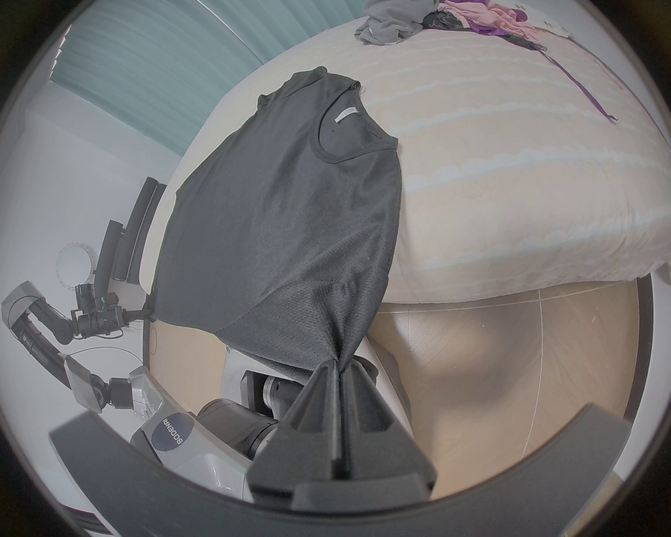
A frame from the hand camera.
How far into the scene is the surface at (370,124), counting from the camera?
16.4 cm.
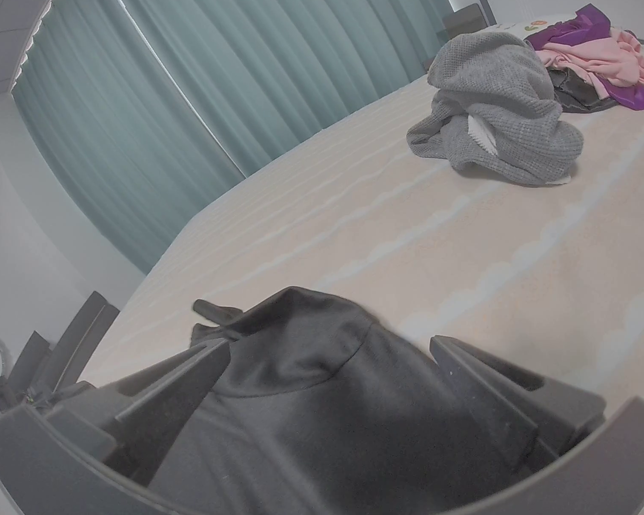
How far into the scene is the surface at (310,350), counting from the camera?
13.5 cm.
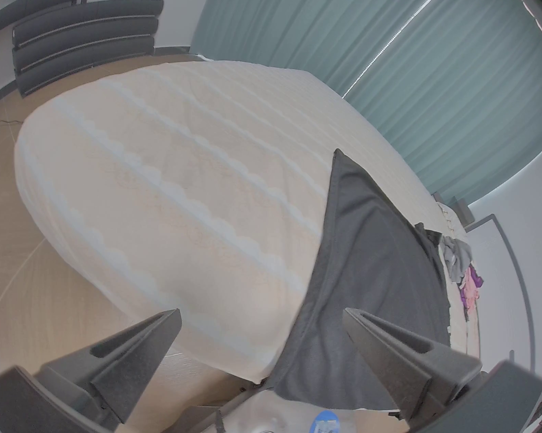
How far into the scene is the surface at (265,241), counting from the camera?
17.4 cm.
